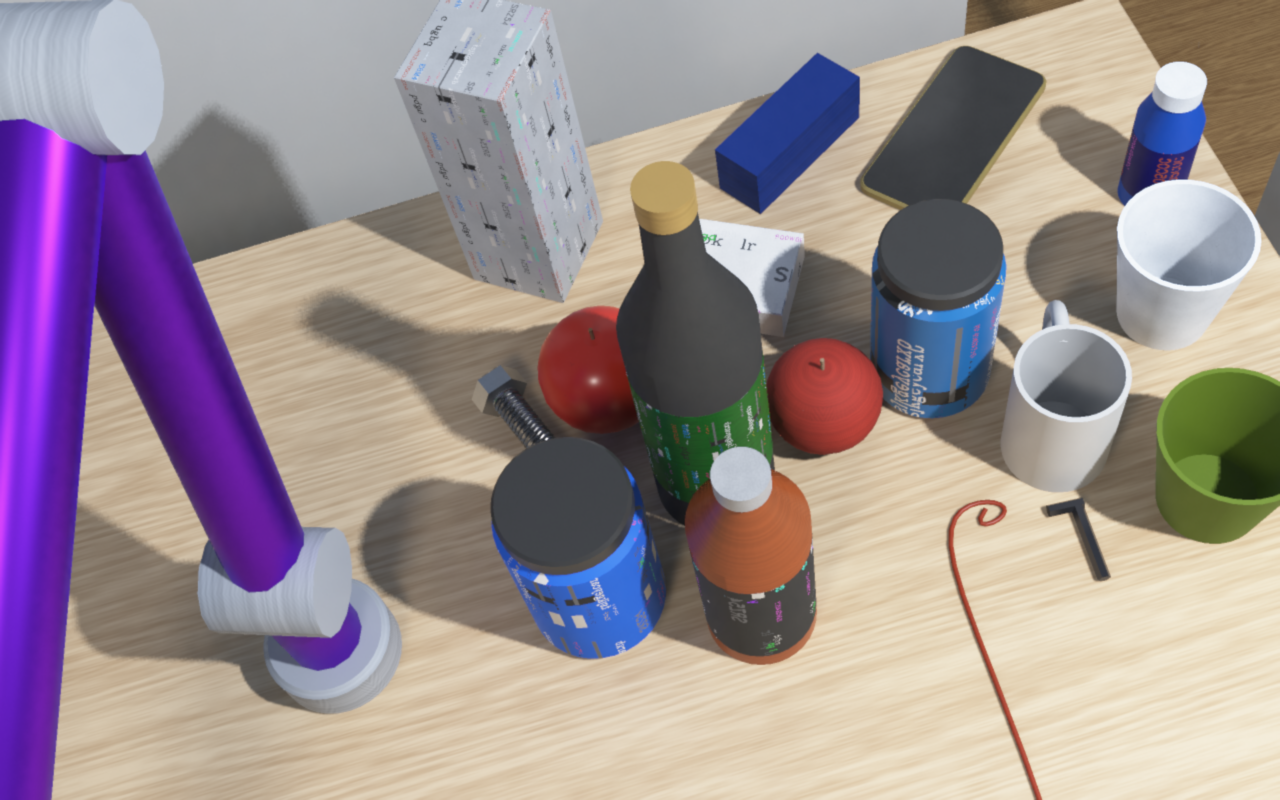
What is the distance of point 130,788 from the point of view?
0.88 metres

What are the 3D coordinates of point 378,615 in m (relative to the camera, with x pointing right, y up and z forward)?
(-0.157, -0.129, 0.873)

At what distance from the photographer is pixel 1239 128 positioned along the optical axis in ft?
6.19

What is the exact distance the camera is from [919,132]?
1.04 m

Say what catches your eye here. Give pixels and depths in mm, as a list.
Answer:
- block (788, 133): 1005 mm
- jar (936, 306): 819 mm

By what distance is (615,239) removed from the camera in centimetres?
103.3

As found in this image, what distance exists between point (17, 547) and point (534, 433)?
0.41m

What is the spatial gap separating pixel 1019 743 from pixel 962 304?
0.818 feet

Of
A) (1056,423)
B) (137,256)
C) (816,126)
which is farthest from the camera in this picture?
(816,126)

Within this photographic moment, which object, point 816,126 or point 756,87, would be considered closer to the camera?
point 816,126

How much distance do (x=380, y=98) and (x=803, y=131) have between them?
20.10 inches

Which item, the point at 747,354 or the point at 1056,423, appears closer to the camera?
the point at 747,354

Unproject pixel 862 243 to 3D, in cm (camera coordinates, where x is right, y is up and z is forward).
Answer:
(15.4, 10.8, 100.5)

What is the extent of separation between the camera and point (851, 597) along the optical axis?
878 millimetres

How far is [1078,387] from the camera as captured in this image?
89.8cm

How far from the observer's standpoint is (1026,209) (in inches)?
39.42

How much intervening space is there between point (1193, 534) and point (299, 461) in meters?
0.57

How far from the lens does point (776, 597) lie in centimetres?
77.9
